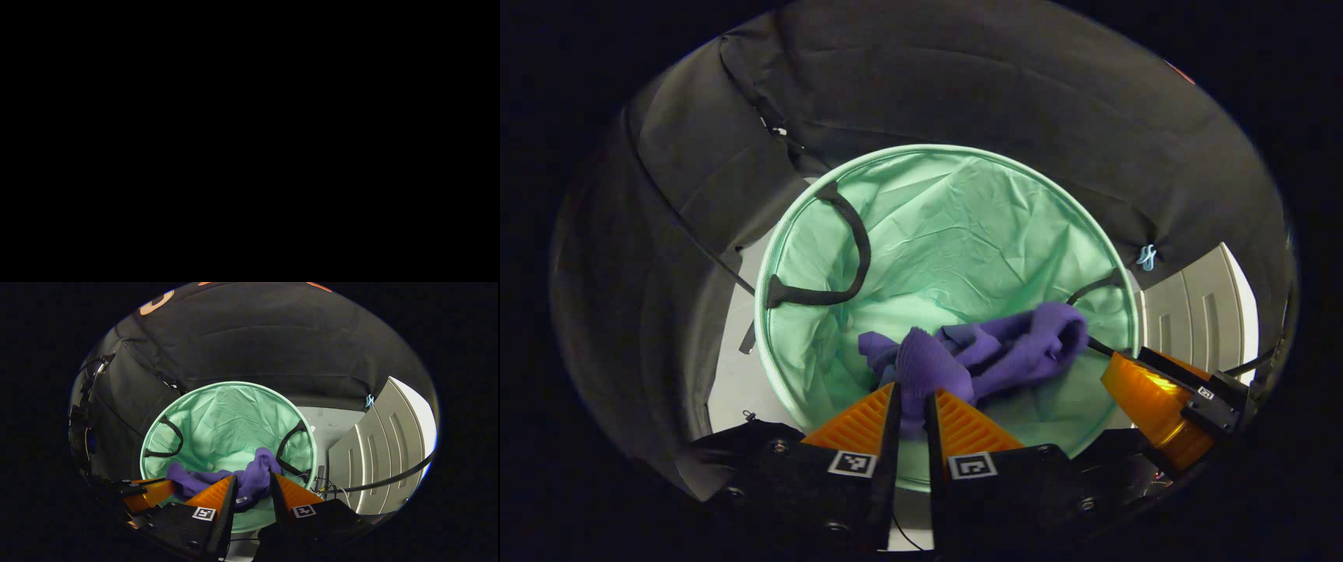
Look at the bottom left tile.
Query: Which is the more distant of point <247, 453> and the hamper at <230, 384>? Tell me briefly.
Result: Point <247, 453>, I'd say.
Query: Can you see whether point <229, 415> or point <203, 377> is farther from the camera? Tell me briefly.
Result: It would be point <203, 377>.
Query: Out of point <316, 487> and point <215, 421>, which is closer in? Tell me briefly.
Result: Pretty sure it's point <215, 421>.
